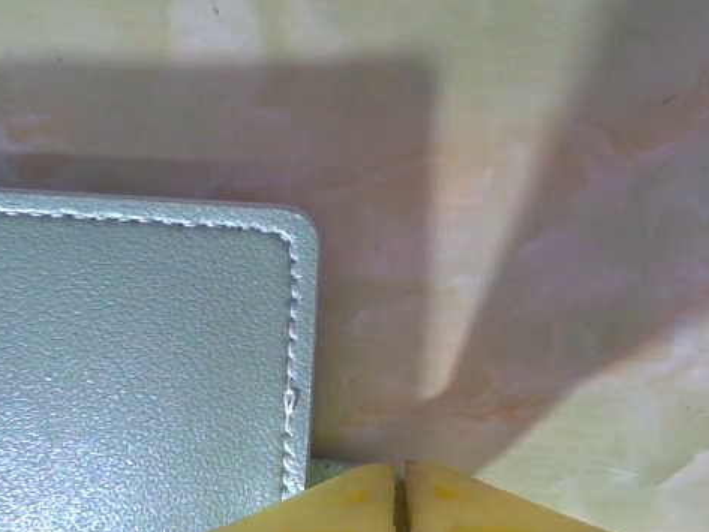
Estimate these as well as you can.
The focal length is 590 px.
Q1. Distance of the stitched panel @ <104, 382> from the lens? Report lengths in centimetres. Answer in JSON.
A1. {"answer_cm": 9.1}

Q2. How far would I have to move to get from the stitched panel @ <104, 382> to the spot at <402, 188> in a straight line? Report lengths in centimetres. Answer in JSON.
A2. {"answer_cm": 5.4}

Q3. What depth would a depth sensor at the camera report for the spot at <170, 62>? Report lengths in centimetres. Answer in JSON.
A3. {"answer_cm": 8.4}

Q4. Measure the spot at <385, 358> to the spot at <230, 198>, straight line. Report lengths in centimetres. Answer in JSON.
A4. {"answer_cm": 3.5}

Q5. How far is the spot at <667, 101> from me, looking through this camera? Report lengths in centimetres. Answer in JSON.
A5. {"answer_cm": 8.4}

Q6. Depth estimate for the spot at <230, 198>, please. Report lengths in centimetres. Answer in JSON.
A6. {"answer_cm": 8.8}

Q7. How far does the camera sit from the spot at <402, 188>? Report lengths in centimetres. Answer in JSON.
A7. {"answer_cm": 8.8}

Q8. Range to the spot at <45, 298>? Report lengths in centimetres. Answer in JSON.
A8. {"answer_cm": 8.8}

